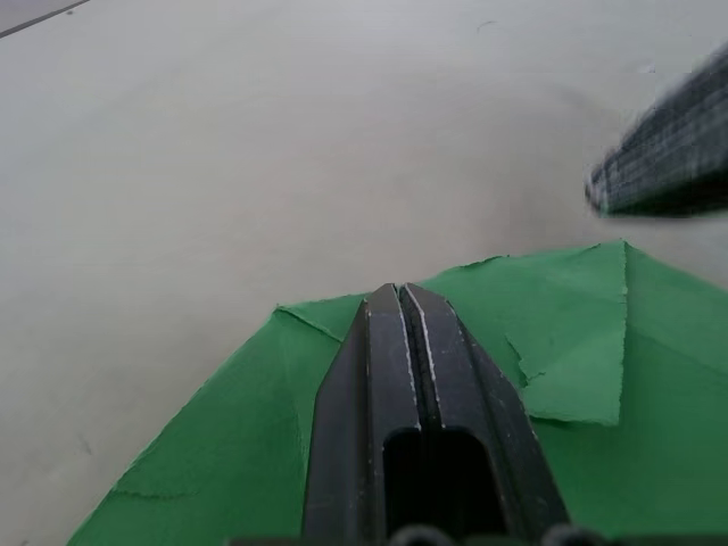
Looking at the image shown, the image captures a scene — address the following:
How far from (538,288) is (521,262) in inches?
0.43

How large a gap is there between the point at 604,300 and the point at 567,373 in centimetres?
2.2

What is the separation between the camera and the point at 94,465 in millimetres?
81

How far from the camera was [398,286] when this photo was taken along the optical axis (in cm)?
11.1

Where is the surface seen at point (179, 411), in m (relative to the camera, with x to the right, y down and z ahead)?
(-0.036, 0.027, 0.087)

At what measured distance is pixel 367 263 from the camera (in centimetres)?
11.5

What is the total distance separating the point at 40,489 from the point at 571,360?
107mm

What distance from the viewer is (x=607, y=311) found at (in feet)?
0.342

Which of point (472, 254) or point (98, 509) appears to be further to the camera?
point (472, 254)

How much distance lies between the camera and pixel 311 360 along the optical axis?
93mm

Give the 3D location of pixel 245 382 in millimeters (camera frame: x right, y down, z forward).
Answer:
(-24, 23, 91)

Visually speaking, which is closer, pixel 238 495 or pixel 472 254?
pixel 238 495

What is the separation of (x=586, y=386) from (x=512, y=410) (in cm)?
3.9

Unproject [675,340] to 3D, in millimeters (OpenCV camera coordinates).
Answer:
(72, 16, 102)

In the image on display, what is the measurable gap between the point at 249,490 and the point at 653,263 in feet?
0.370

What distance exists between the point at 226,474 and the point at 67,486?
0.093 ft

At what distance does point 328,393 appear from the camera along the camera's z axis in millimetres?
64

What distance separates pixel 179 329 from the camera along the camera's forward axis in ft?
0.322

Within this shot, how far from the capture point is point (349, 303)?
102 millimetres

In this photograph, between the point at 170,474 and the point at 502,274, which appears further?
the point at 502,274

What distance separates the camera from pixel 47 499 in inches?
3.06
